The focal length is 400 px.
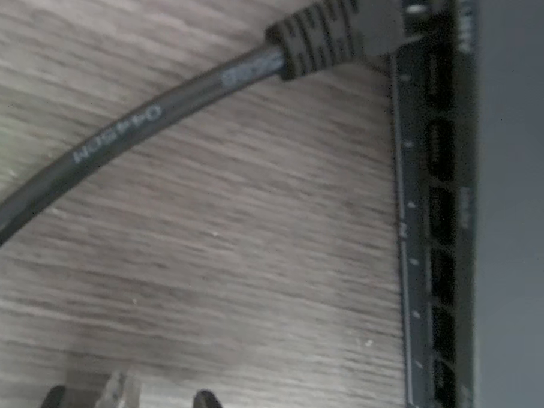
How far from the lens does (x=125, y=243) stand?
89 mm

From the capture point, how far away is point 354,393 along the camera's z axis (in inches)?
5.23

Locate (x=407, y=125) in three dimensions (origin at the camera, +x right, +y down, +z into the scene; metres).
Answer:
(0.029, -0.018, 0.110)

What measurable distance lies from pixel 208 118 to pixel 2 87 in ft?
0.147

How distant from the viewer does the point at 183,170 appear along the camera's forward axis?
0.091m

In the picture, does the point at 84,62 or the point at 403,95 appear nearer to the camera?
the point at 84,62

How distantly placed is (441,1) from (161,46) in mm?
53

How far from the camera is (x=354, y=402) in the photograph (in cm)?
13.4

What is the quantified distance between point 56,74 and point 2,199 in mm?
28

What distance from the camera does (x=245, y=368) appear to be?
0.113 metres

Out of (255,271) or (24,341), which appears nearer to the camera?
(24,341)

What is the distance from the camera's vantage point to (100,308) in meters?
0.090

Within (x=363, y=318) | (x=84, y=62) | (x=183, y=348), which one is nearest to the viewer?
(x=84, y=62)

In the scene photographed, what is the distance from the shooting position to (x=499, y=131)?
0.094 m

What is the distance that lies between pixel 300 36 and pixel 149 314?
0.219 ft

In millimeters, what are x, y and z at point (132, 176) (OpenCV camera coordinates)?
(-31, -6, 86)

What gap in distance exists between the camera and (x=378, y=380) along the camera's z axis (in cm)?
13.5

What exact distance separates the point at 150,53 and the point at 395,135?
0.209ft

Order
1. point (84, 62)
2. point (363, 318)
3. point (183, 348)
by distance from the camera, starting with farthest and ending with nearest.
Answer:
point (363, 318)
point (183, 348)
point (84, 62)

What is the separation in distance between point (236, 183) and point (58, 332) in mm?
54

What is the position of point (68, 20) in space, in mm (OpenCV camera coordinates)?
(-40, -35, 71)

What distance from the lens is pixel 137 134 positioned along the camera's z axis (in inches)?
2.92

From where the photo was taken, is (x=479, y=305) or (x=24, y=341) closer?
(x=24, y=341)
